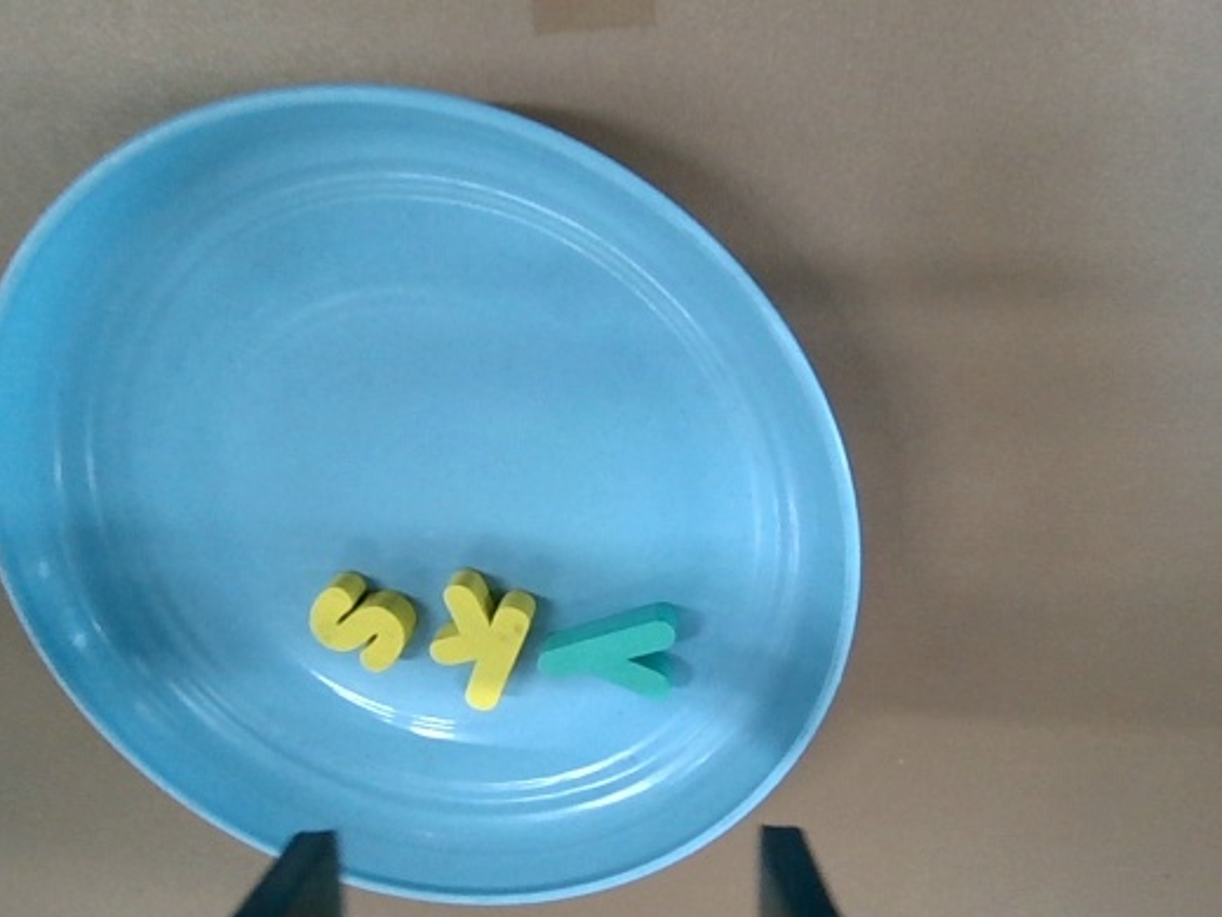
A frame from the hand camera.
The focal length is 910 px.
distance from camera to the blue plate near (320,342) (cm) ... 20.4
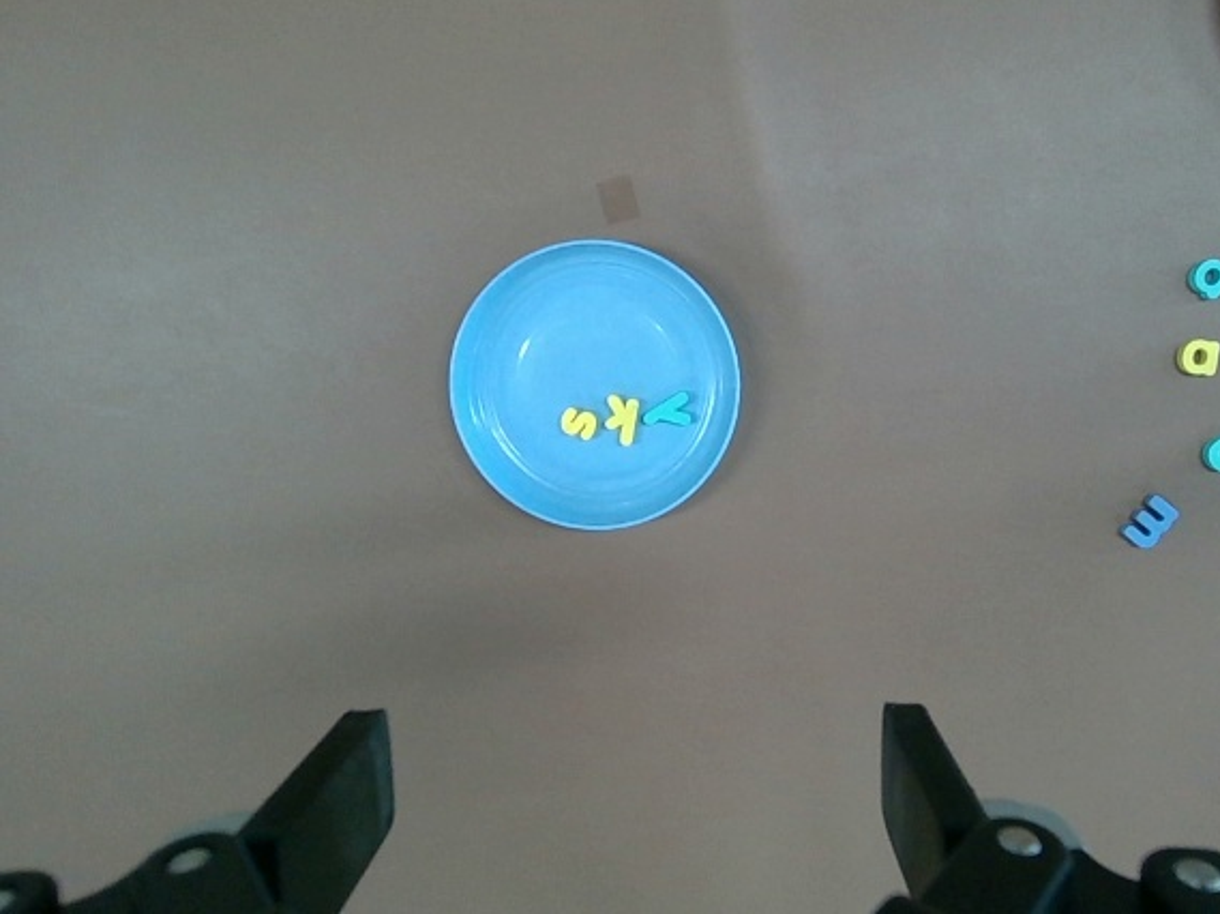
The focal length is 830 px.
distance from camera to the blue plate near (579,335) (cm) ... 58.3
